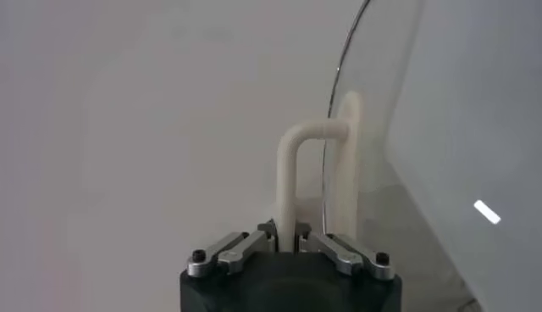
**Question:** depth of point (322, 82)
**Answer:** 518 mm

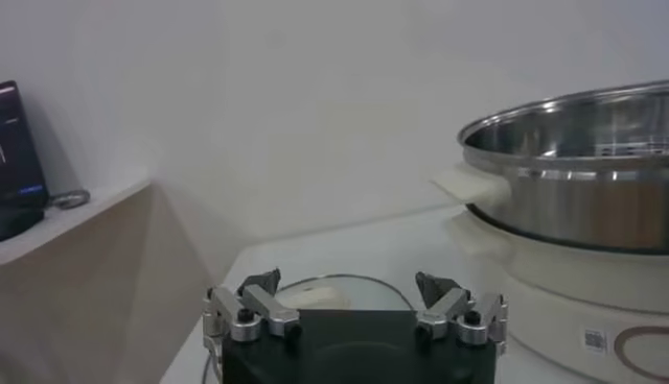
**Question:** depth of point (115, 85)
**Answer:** 719 mm

